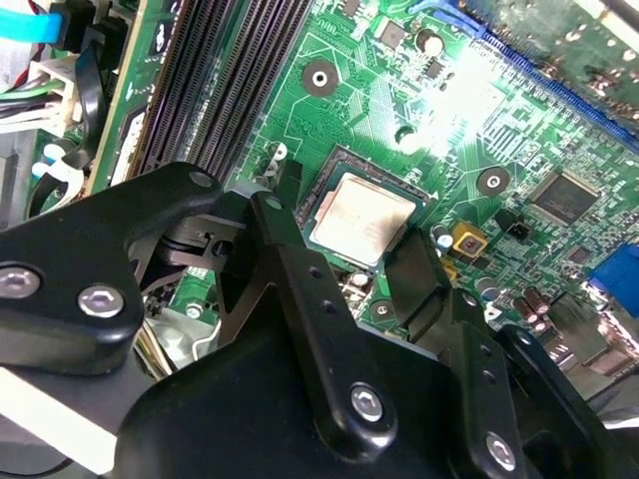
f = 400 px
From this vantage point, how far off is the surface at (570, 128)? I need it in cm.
13.8 centimetres
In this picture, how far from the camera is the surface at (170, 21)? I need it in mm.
105 millimetres
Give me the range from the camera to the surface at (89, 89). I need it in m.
0.101 metres
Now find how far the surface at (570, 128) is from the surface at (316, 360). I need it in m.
0.129 metres
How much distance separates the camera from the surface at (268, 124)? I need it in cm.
14.0 centimetres
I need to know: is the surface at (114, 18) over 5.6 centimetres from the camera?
Yes
